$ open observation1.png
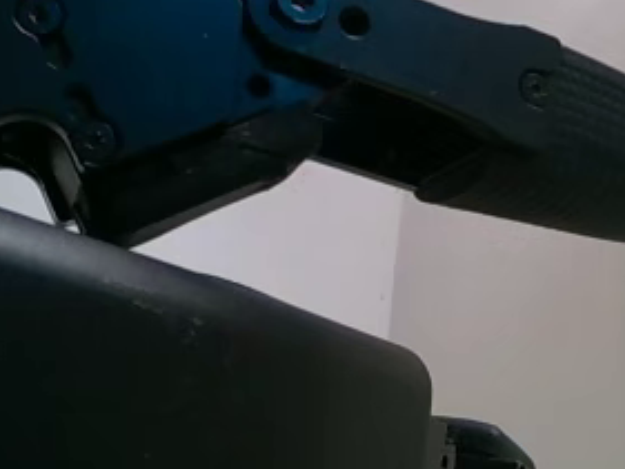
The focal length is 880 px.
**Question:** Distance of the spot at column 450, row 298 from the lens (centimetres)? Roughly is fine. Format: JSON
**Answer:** {"estimate_cm": 70}

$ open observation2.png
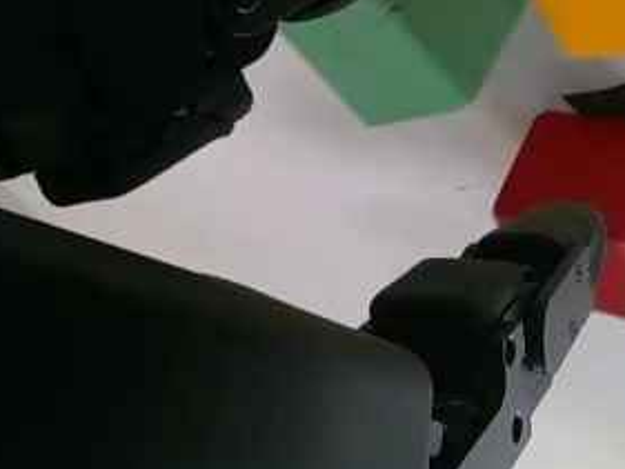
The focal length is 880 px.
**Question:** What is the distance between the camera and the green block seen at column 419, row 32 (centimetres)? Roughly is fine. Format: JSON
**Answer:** {"estimate_cm": 23}

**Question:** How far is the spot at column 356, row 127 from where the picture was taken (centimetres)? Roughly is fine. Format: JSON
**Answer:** {"estimate_cm": 37}

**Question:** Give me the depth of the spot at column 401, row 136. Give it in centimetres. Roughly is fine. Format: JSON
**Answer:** {"estimate_cm": 36}

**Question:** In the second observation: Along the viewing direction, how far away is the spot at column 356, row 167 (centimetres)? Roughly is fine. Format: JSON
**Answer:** {"estimate_cm": 40}

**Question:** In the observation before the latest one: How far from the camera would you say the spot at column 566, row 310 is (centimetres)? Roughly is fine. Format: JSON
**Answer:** {"estimate_cm": 66}

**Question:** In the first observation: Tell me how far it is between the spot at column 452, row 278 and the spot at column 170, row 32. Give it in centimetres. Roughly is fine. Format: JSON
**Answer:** {"estimate_cm": 64}

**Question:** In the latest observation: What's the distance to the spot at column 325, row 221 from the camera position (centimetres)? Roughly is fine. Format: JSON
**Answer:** {"estimate_cm": 46}

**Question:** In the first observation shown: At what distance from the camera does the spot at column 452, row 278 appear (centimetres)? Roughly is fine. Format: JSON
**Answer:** {"estimate_cm": 71}

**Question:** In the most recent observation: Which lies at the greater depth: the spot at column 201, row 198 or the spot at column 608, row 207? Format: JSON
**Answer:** {"estimate": "spot at column 201, row 198"}

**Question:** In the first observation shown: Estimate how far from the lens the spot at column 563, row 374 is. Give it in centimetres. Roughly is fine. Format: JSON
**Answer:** {"estimate_cm": 65}

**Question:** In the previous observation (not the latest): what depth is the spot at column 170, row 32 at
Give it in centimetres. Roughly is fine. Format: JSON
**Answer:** {"estimate_cm": 8}

